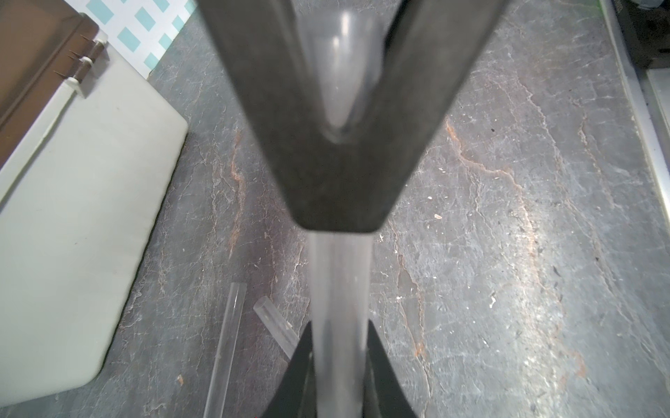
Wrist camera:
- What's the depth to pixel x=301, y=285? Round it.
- Pixel x=301, y=285 sits about 0.22 m away.
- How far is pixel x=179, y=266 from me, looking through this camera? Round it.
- Approximately 0.26 m.
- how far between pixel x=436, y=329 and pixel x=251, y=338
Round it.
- That's roughly 0.16 m.
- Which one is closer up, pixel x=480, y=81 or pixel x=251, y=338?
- Going with pixel x=251, y=338.
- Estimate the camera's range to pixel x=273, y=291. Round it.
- Roughly 0.23 m from the viewpoint.
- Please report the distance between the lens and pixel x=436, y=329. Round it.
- It's 0.18 m away.
